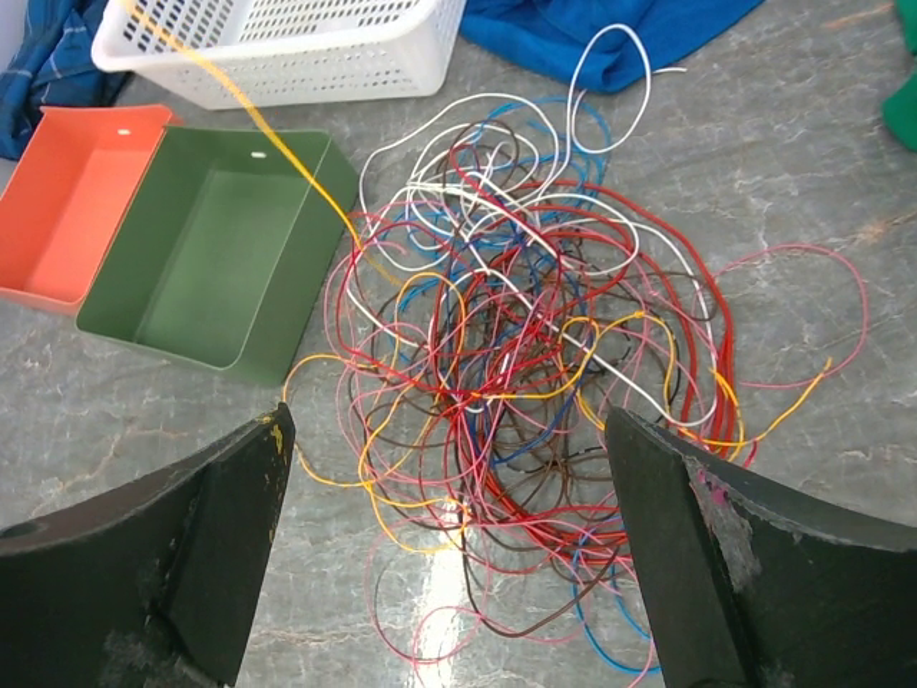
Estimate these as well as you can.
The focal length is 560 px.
**Question:** how far do the fingers have to go forward to get to the green tray at (x=215, y=268)
[a] 4.8 cm
[b] 30.4 cm
[c] 16.4 cm
[d] 8.8 cm
**Answer:** b

**Question:** What is the distance between the camera and the white basket at (x=288, y=50)?
[a] 90.3 cm
[b] 41.5 cm
[c] 28.1 cm
[d] 61.2 cm
**Answer:** b

**Question:** Before grasping the green tray at (x=215, y=268), does the gripper need to go left?
[a] Yes
[b] No
**Answer:** a

